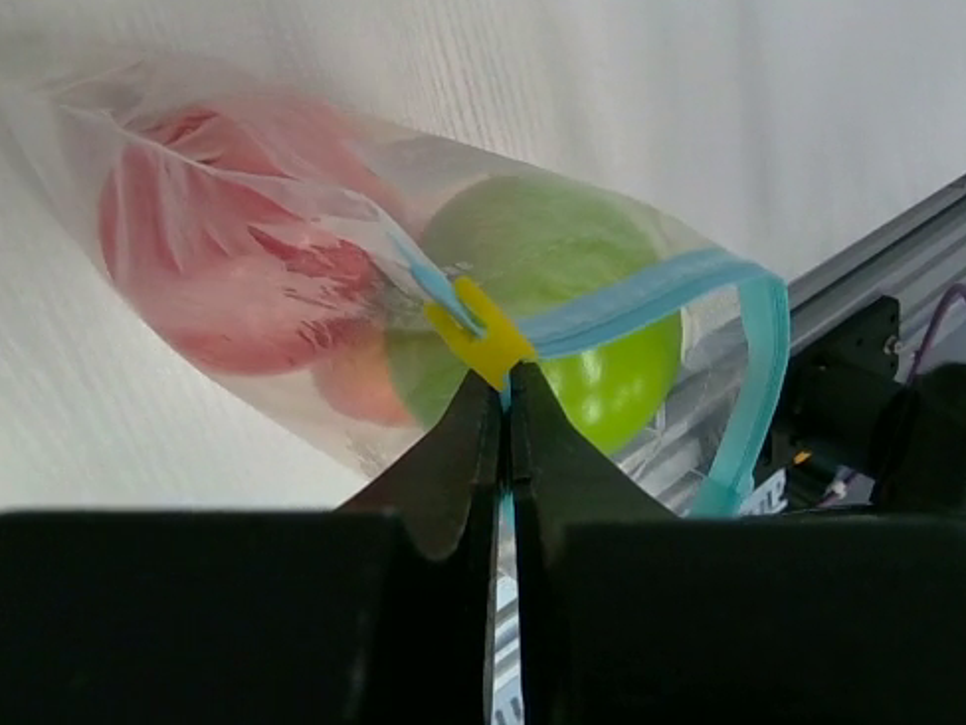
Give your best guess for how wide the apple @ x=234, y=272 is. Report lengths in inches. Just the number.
3.0
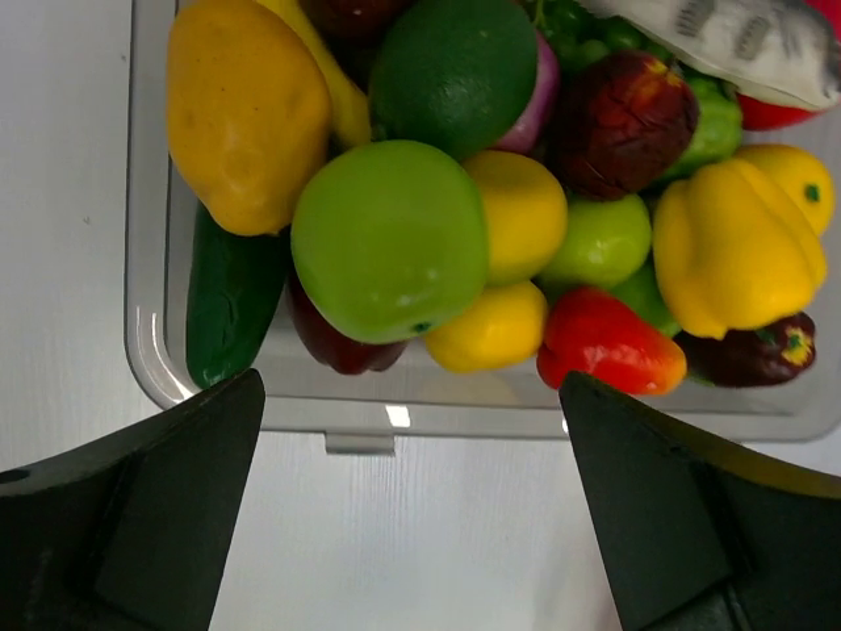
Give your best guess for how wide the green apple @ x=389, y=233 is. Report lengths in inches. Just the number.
3.0
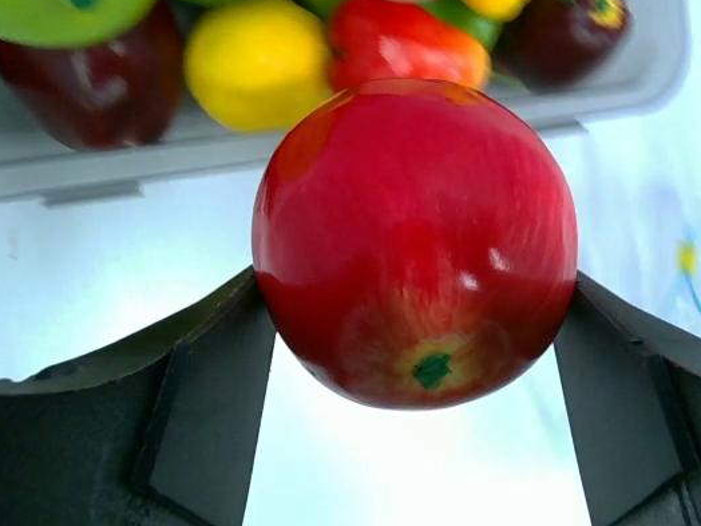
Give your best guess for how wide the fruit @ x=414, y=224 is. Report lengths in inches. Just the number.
2.8
